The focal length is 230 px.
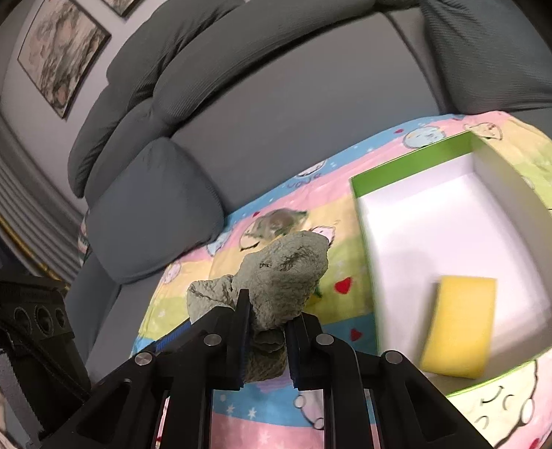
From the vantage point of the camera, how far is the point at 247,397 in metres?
0.226

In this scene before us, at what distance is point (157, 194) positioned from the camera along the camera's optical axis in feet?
1.836

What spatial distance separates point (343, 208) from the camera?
0.384 m

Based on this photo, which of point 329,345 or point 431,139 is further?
point 431,139

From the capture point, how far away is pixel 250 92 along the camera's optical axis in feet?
1.779

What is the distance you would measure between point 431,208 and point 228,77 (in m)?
0.558

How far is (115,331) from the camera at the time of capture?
0.591 meters

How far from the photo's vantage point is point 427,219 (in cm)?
25.0

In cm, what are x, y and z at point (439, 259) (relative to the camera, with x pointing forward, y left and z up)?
(20.8, -18.6, -3.6)

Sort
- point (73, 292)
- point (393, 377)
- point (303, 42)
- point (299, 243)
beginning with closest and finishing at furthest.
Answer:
point (393, 377) → point (299, 243) → point (303, 42) → point (73, 292)

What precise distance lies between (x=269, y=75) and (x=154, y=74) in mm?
374

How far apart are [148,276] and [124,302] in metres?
0.174

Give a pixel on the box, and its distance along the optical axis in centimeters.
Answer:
(409, 170), 26.1 centimeters

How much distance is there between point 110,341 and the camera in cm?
56.4

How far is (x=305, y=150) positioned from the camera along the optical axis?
0.590 metres

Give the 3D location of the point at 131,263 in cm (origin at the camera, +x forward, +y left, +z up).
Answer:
(68.9, 51.3, -13.5)

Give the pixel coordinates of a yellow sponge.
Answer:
(461, 337)

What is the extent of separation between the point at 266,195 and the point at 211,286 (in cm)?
52.8

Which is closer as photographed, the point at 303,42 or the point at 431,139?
the point at 431,139
